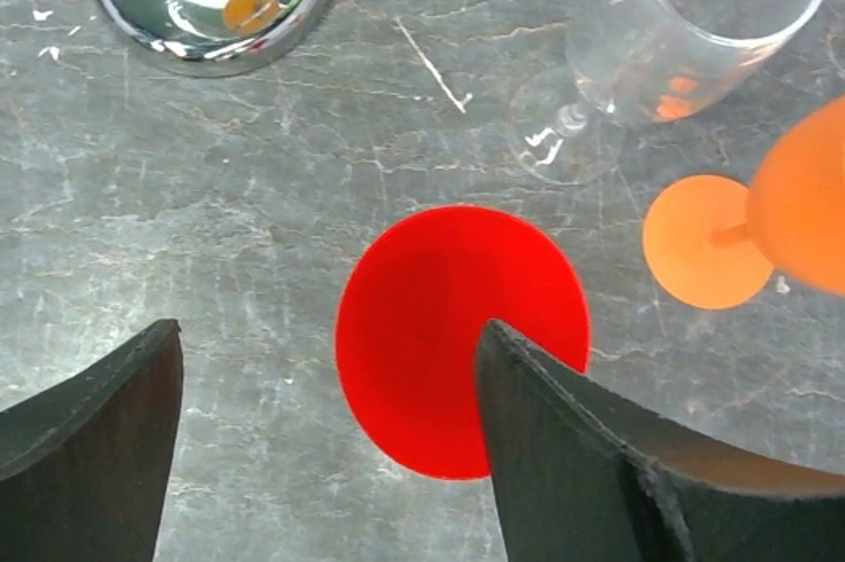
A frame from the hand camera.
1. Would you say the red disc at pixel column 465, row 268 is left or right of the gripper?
right
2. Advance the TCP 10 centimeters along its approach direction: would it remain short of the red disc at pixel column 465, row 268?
no
